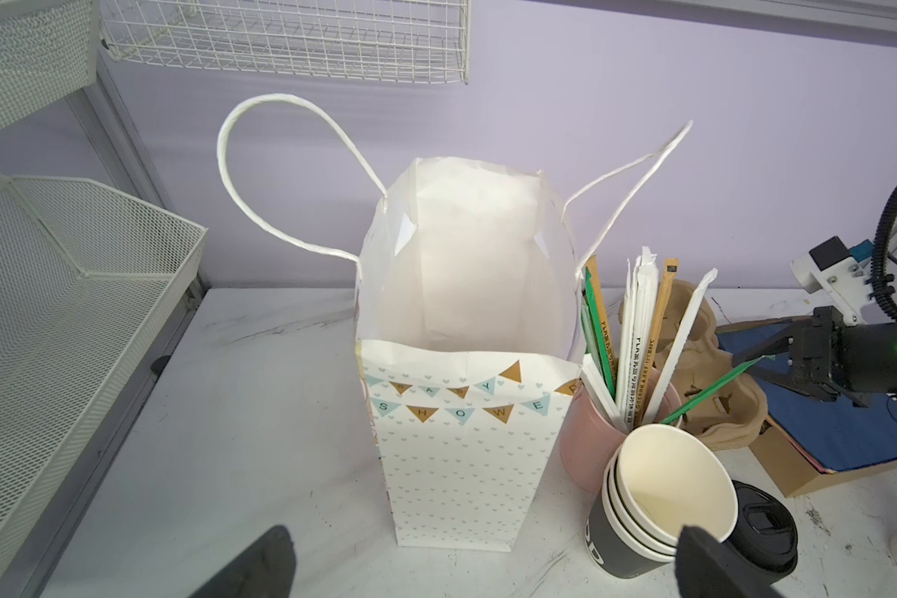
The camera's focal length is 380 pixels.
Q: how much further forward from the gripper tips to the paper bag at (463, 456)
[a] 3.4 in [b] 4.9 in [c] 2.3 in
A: b
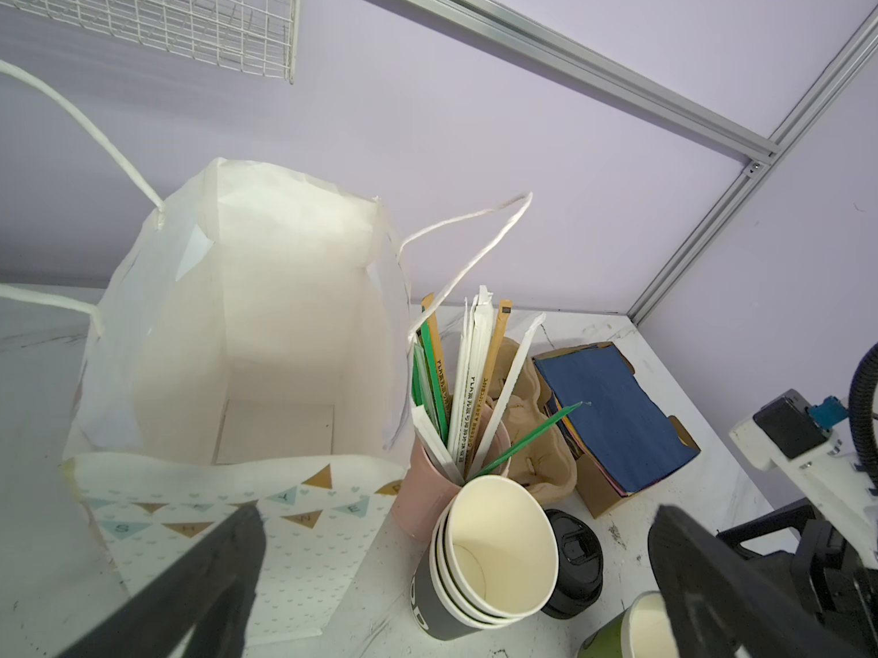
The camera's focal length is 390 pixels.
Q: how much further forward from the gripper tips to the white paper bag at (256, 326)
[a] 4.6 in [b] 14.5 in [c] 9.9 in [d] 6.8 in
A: c
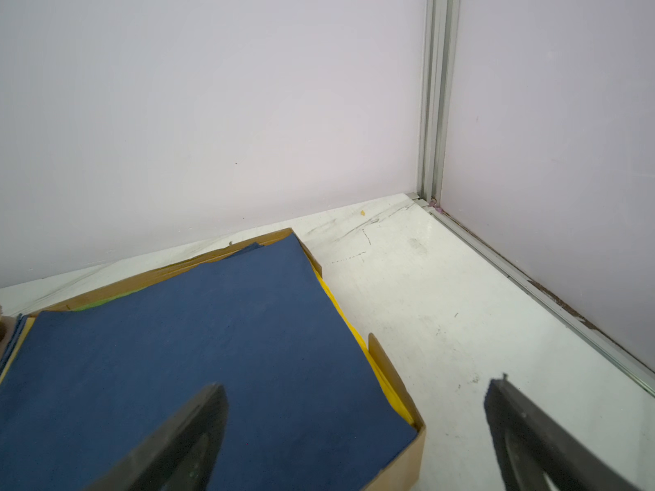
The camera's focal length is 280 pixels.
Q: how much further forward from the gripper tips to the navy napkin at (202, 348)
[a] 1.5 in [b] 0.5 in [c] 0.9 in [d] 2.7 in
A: d
